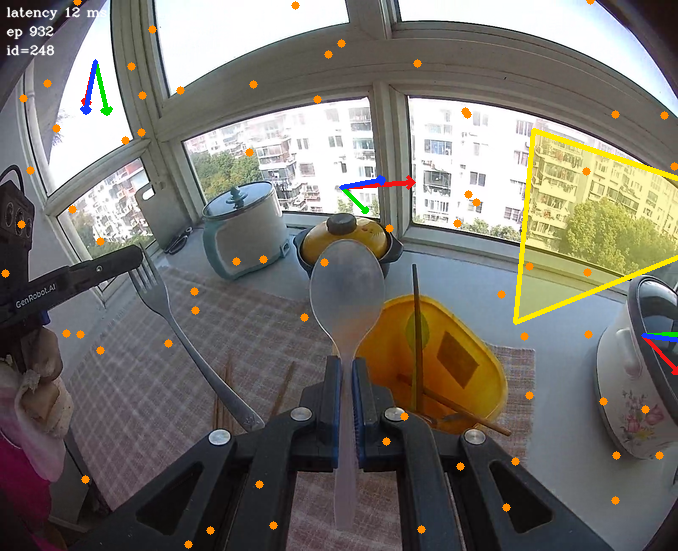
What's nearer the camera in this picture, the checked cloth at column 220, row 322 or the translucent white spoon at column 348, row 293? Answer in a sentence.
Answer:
The translucent white spoon is in front.
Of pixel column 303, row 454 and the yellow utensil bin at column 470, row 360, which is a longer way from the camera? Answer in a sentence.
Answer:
That's the yellow utensil bin at column 470, row 360.
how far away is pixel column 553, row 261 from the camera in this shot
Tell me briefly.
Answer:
Approximately 41.8 centimetres.
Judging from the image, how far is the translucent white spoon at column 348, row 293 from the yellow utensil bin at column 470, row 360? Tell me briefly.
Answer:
Straight line: 15.0 centimetres.
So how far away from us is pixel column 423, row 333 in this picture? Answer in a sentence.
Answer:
That's 25.2 centimetres.
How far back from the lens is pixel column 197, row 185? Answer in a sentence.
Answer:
That's 73.1 centimetres.
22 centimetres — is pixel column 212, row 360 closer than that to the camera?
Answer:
no
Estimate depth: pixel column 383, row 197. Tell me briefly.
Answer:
Depth: 49.8 centimetres.
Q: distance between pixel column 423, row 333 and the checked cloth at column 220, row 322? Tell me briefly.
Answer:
Close to 36.7 centimetres.
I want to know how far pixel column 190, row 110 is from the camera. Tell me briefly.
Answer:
46.6 centimetres.
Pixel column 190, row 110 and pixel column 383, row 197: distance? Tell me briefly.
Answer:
Roughly 55.9 centimetres.
